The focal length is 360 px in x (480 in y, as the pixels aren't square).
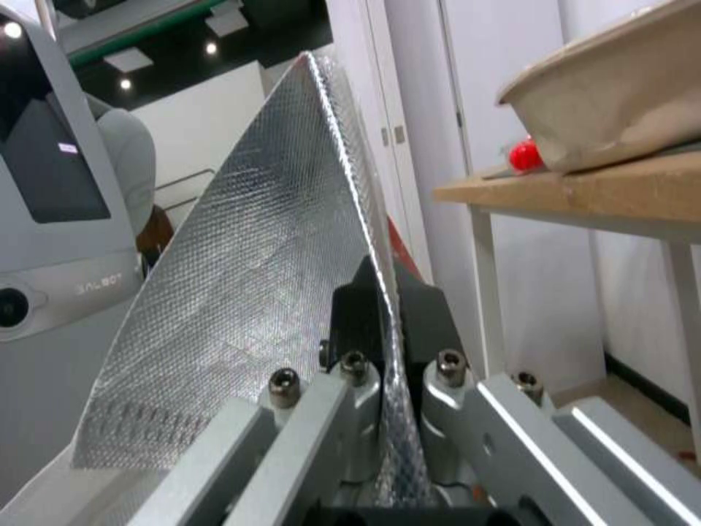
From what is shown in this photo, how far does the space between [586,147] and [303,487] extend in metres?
0.26

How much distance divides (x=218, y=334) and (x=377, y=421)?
10.5 cm

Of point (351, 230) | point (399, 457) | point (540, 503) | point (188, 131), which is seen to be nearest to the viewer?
point (540, 503)

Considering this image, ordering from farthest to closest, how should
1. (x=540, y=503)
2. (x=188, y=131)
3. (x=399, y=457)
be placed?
(x=188, y=131)
(x=399, y=457)
(x=540, y=503)

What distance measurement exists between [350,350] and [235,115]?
3015mm

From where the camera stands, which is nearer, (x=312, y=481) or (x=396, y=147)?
(x=312, y=481)

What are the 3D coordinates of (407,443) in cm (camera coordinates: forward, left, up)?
(9.2, -1.5, -3.5)

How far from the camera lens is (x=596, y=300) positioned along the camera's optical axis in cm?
133.6

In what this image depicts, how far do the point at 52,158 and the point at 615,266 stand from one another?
1.49 m

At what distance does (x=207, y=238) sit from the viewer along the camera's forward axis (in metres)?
0.17

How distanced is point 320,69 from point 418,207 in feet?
3.40

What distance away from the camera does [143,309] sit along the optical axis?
0.532ft

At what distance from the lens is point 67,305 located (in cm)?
27.2

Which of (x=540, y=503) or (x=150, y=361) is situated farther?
(x=150, y=361)

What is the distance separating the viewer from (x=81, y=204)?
297mm

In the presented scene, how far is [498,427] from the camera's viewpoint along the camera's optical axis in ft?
0.24

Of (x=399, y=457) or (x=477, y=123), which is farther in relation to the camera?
(x=477, y=123)

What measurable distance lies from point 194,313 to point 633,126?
269 mm

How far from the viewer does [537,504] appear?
6.6cm

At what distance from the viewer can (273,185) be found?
165mm

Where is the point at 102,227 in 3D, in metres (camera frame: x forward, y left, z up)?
(0.314, 0.223, 0.025)

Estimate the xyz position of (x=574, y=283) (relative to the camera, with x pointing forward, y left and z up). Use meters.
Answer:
(1.334, -0.845, -0.053)

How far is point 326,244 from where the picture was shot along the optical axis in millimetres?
170
